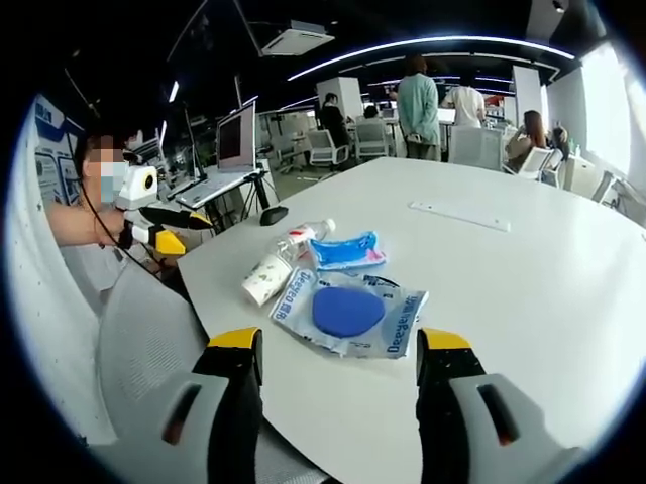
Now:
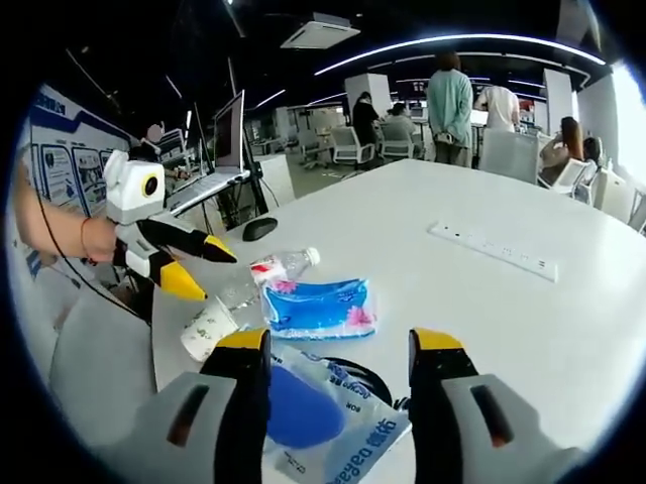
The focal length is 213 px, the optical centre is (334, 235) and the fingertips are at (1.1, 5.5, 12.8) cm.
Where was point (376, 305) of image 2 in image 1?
[383, 248]
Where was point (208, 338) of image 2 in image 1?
[269, 281]
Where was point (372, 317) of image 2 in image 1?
[382, 254]
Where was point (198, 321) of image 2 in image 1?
[258, 270]
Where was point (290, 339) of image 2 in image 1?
[332, 270]
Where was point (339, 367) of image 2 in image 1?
[371, 277]
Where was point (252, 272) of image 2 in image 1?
[291, 236]
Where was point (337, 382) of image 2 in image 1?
[373, 284]
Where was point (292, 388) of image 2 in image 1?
[342, 296]
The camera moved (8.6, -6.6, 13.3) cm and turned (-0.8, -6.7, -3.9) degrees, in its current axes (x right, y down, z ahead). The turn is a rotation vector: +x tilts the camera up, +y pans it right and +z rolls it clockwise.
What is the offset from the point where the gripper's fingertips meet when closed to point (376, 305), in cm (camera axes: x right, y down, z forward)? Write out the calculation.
Same point in image 1: (383, 248)
Lens distortion: too large to triangulate
Depth by eye ≈ 28.1 cm
Right of the camera ≈ 5.7 cm
Down from the camera ≈ 9.7 cm
From the fingertips = (right, down, depth) - fingertips = (5.7, 9.7, 28.1) - (1.1, 5.5, 12.8) = (4.6, 4.2, 15.3) cm
If I closed now, would that point be between the fingertips? no
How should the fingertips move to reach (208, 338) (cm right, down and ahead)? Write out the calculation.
Same point in image 1: (269, 281)
Lens distortion: too large to triangulate
Depth by eye ≈ 20.9 cm
Right of the camera ≈ -15.8 cm
Down from the camera ≈ 12.8 cm
From the fingertips = (right, down, depth) - fingertips = (-15.8, 12.8, 20.9) - (1.1, 5.5, 12.8) = (-16.9, 7.3, 8.1) cm
If I closed now, would that point be between the fingertips? no
